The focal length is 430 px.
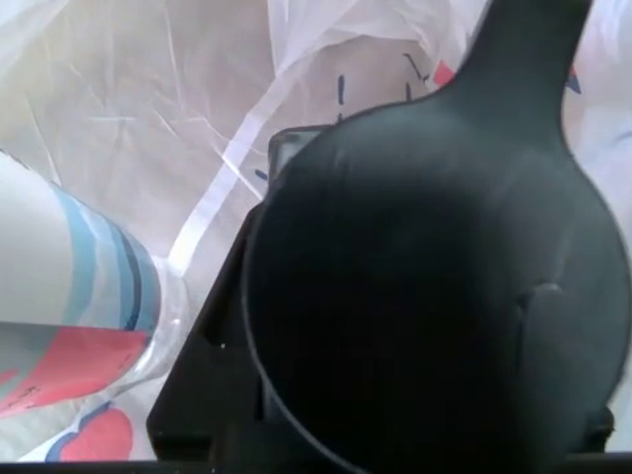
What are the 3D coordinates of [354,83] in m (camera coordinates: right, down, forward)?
(0.017, -0.069, 0.191)

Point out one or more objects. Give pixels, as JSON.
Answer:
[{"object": "white bottle", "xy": [7, 291]}]

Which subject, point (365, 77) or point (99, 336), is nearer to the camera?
point (99, 336)

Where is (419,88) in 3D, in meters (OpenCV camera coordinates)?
(0.046, -0.066, 0.191)

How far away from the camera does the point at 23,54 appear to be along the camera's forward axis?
7.20 inches

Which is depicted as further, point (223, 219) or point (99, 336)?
point (223, 219)

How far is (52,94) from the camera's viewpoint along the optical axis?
0.18 metres

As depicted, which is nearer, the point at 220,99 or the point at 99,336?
the point at 99,336

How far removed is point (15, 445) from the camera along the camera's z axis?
15.6 centimetres

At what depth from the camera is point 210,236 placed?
0.578ft

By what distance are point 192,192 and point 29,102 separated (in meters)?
0.08

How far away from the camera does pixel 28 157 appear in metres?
0.18

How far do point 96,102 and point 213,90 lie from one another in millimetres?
51

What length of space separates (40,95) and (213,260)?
10.7 cm

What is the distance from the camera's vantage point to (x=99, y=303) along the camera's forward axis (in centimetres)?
9.2

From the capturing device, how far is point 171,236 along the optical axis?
17.6 centimetres

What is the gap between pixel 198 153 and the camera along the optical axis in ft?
0.60

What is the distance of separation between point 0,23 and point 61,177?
70 millimetres
